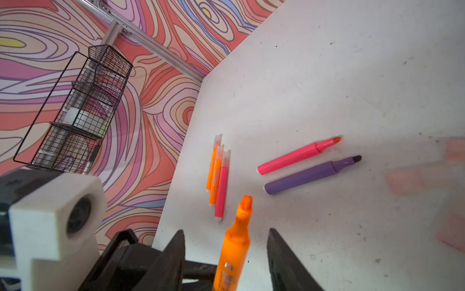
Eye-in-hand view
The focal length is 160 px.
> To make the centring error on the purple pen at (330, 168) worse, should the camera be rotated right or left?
left
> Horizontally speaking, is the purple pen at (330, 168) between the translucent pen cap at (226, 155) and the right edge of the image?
yes
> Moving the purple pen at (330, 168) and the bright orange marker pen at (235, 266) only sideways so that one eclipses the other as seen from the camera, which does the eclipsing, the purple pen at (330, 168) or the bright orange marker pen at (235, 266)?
the bright orange marker pen
